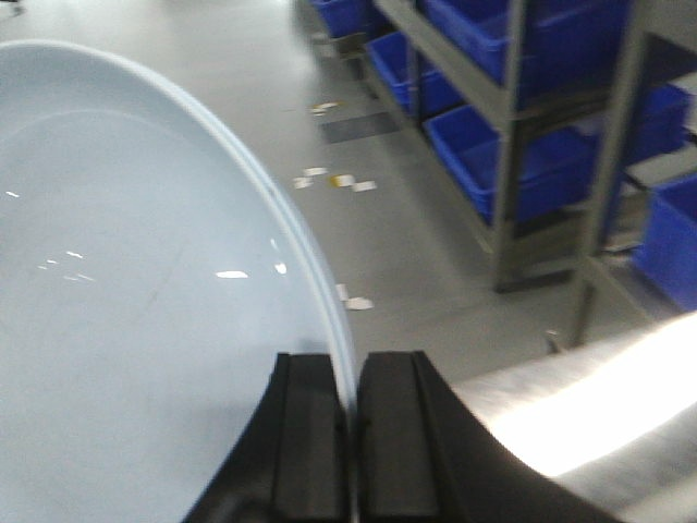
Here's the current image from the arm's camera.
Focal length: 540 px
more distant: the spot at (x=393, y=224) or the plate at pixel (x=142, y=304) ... The spot at (x=393, y=224)
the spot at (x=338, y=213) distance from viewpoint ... 1.93m
